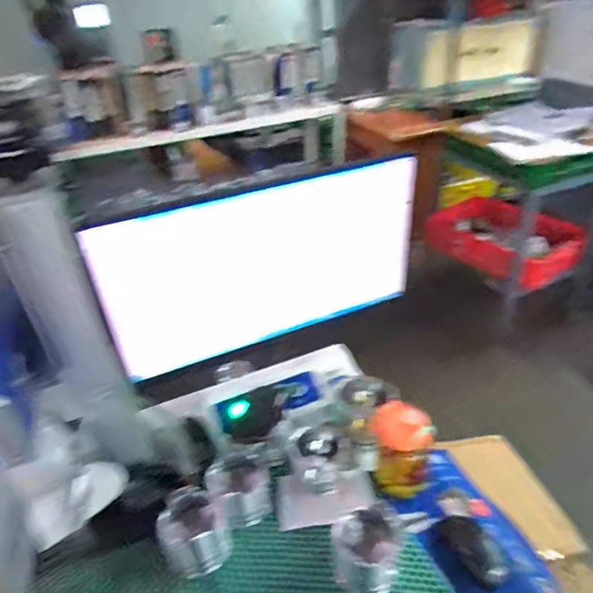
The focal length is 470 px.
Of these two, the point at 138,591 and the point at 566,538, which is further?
the point at 566,538

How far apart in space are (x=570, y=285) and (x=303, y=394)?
2040 millimetres

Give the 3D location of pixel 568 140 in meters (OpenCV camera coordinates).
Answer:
(1.096, -0.629, 1.905)

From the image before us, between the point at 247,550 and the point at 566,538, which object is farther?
the point at 566,538

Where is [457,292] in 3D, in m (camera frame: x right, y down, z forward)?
(0.762, -0.019, 2.235)

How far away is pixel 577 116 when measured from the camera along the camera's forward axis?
1.99 meters

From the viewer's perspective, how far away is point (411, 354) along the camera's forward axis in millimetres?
2290

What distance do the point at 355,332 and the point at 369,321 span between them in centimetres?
8.6

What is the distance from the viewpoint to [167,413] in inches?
40.13

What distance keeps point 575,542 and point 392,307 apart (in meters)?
1.17

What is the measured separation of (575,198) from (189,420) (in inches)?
76.92

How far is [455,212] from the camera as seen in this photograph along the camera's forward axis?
8.451 feet

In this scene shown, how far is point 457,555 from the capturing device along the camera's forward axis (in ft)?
2.46

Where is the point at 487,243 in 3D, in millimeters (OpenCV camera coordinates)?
(941, -260, 2333)

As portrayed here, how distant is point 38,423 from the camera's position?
0.69 meters

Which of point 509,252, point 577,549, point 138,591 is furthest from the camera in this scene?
point 509,252

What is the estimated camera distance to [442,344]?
229.0cm

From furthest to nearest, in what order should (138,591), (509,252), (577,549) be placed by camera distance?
(509,252) → (577,549) → (138,591)

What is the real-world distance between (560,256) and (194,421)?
191.2 cm

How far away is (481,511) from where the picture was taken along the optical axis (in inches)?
30.83

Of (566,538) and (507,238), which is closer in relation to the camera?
(566,538)

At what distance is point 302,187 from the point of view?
2.239ft

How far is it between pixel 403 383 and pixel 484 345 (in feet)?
1.41
